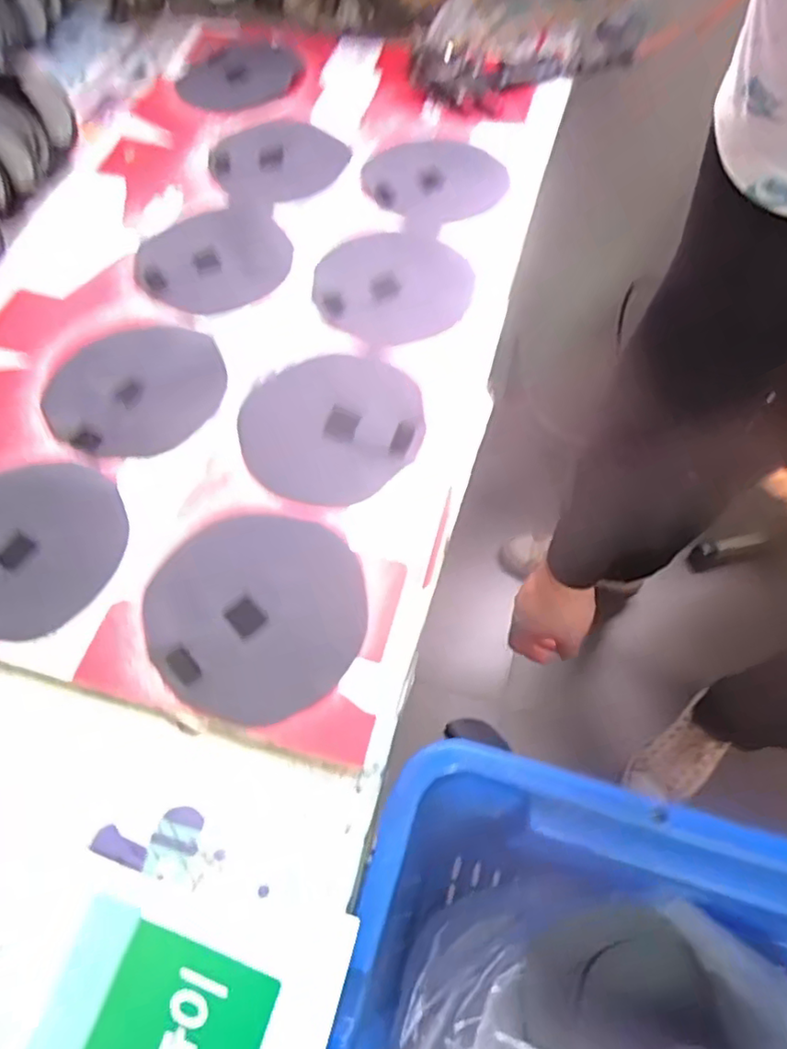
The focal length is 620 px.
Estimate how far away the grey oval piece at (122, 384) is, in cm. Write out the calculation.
Endpoints: (43, 392), (224, 392)
Real size ≈ 14.8 cm
Apparent size = 224 − 43 = 181 px
Depth = focal length × real size / apparent size = 620 × 14.8 / 181 = 50.7 cm
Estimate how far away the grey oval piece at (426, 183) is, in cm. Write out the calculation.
Endpoints: (362, 188), (508, 175)
Real size ≈ 14.5 cm
Apparent size = √((508 − 362)² + (188 − 175)²) = 147 px
Depth = focal length × real size / apparent size = 620 × 14.5 / 147 = 61.2 cm
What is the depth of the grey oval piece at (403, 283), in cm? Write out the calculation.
Endpoints: (312, 289), (473, 289)
Real size ≈ 14.2 cm
Apparent size = 473 − 312 = 161 px
Depth = focal length × real size / apparent size = 620 × 14.2 / 161 = 54.7 cm
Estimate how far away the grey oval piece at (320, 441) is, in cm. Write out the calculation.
Endpoints: (237, 428), (425, 428)
Real size ≈ 14.7 cm
Apparent size = 425 − 237 = 188 px
Depth = focal length × real size / apparent size = 620 × 14.7 / 188 = 48.5 cm
